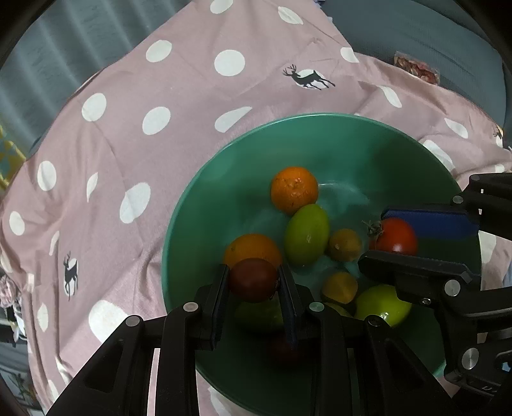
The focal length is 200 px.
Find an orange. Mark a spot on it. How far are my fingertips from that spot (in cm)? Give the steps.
Where the fingertips would meet: pixel (254, 270), depth ≈ 13.1 cm
Orange: pixel (294, 188), depth ≈ 16.2 cm
Ahead = object depth - fingertip depth = 16.2 - 13.1 = 3.1 cm
Right of the fingertips ≈ 3.3 cm
Down from the fingertips ≈ -6.0 cm
Total distance = √(ahead² + right² + down²) = √(3.1² + 3.3² + (-6.0)²) = 7.5 cm
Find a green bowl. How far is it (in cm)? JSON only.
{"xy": [367, 166], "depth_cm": 15.4}
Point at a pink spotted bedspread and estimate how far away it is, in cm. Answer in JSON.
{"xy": [86, 211], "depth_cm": 28.8}
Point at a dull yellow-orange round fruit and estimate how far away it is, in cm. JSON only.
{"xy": [345, 244], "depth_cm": 13.9}
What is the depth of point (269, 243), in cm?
14.6
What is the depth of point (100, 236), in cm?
24.5
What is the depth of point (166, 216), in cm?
22.6
